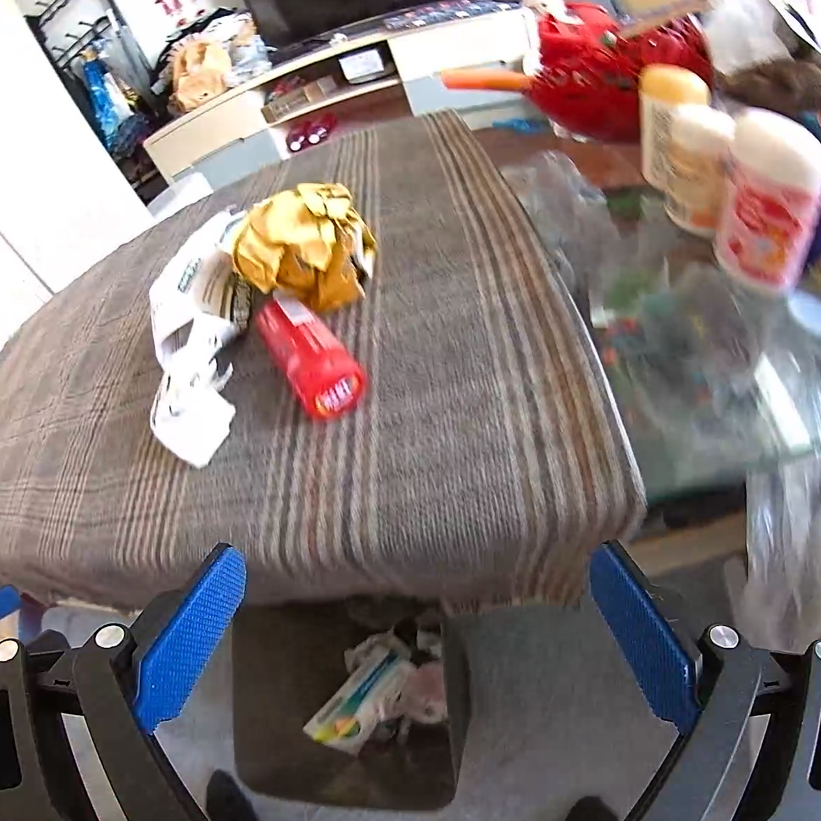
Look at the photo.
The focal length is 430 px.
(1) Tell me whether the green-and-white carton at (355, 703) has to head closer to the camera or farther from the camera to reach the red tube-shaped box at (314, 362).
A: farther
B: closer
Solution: B: closer
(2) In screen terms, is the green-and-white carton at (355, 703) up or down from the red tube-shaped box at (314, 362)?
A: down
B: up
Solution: A: down
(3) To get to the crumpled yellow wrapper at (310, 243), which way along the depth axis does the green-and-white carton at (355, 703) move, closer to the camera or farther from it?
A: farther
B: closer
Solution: B: closer
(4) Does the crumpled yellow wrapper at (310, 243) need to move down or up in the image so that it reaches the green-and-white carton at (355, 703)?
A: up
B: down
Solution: B: down
